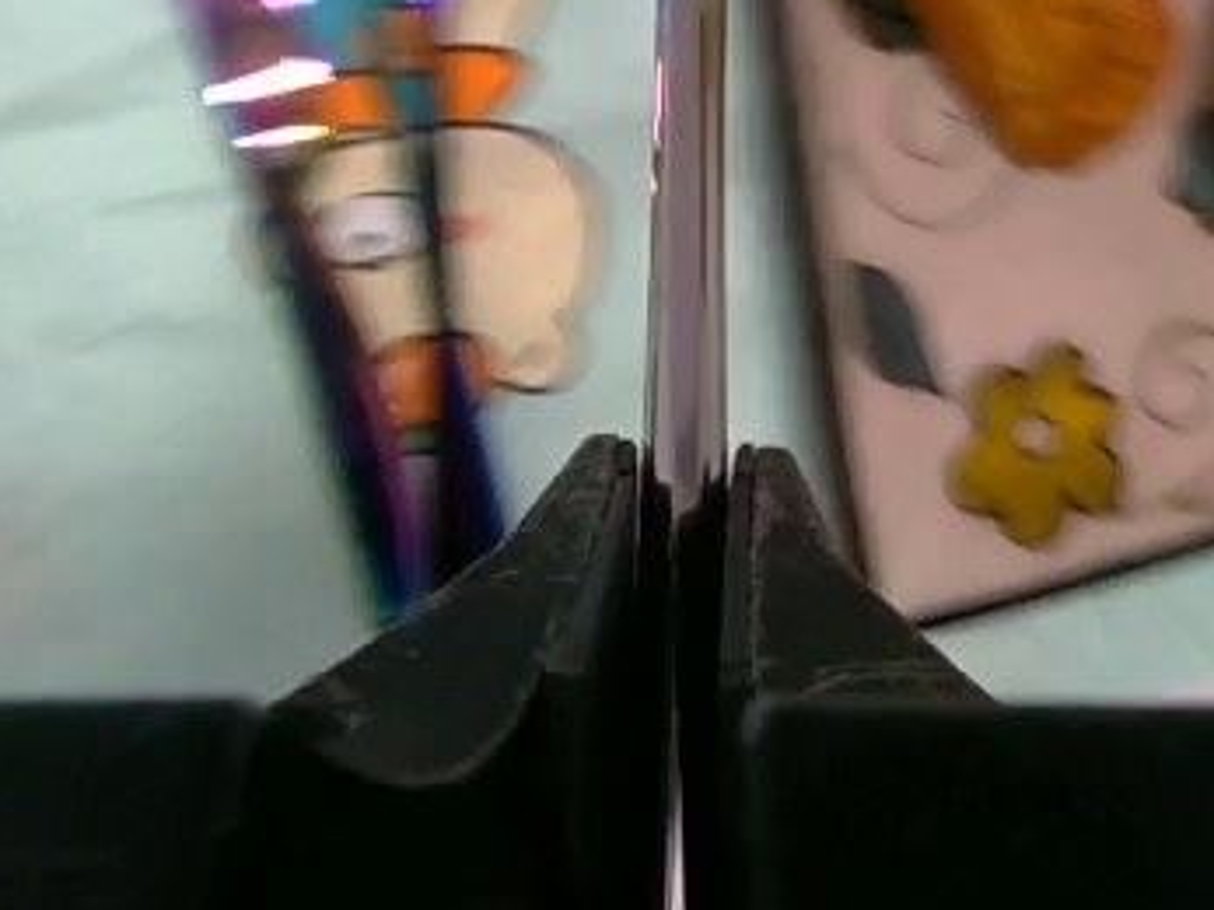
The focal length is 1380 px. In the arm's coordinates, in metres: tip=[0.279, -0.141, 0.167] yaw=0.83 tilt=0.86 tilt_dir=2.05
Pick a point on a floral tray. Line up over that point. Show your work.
Floral tray: pixel (1107, 362)
Where the gripper would land: (454, 336)
Gap right in the picture ≈ 0.158 m
Gap up in the picture ≈ -0.011 m
Picture right, in the arm's axes = (cos(yaw), sin(yaw)) = (cos(0.83), sin(0.83)) = (0.675, 0.738)
Picture up, in the arm's axes = (-sin(yaw), cos(yaw)) = (-0.738, 0.675)
Move = gap right × picture right + gap up × picture up = 0.158 × (0.675, 0.738) + (-0.011) × (-0.738, 0.675) = (0.115, 0.109) m
New position = tip + move = (0.279, -0.141) + (0.115, 0.109) = (0.394, -0.032) m
Length of the move = √(0.115² + 0.109²) = 0.158 m
Lined up to begin with (within 0.02 m)? 0.158 ≥ 0.02, so no
